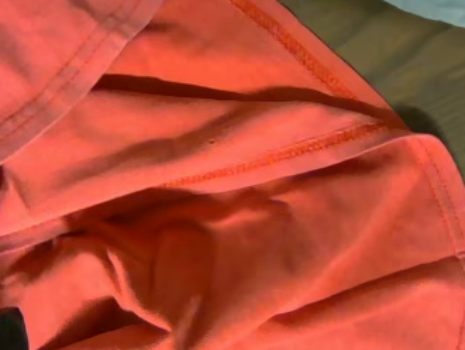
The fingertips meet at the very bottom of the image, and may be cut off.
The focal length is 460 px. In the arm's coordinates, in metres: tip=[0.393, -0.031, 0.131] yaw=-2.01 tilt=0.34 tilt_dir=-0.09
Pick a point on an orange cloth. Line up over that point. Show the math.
Orange cloth: at (107, 158)
Where the gripper would land: (284, 225)
Error right in the image ≈ -0.078 m
Error up in the image ≈ 0.031 m
Image right, in the arm's axes = (cos(yaw), sin(yaw)) = (cos(-2.01), sin(-2.01)) = (-0.425, -0.905)
Image up, in the arm's axes = (-sin(yaw), cos(yaw)) = (0.905, -0.425)
Move = error right · image right + error up · image up = -0.078 · (-0.425, -0.905) + 0.031 · (0.905, -0.425) = (0.061, 0.057) m
Target = tip + move = (0.393, -0.031) + (0.061, 0.057) = (0.454, 0.026) m
Distance to move = √(0.061² + 0.057²) = 0.083 m
Lined up already (within 0.02 m)? 0.083 ≥ 0.02, so no
